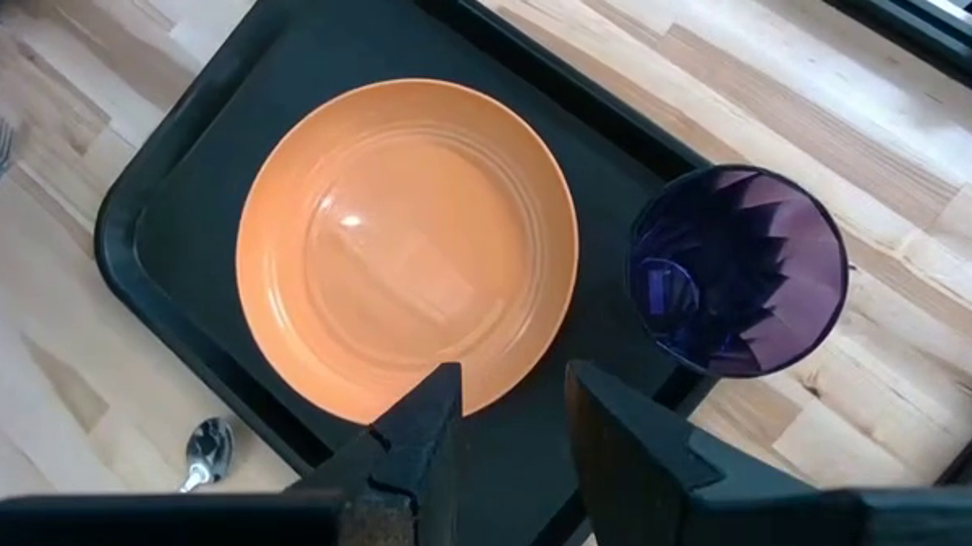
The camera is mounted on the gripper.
Operator: Relative to the tray at (x=306, y=49), is steering to the left a move toward or away from it?
Robot: toward
Operator: Suppose the right side of the image were blacked out. Would the part of the tray at (x=306, y=49) be hidden?
Robot: no
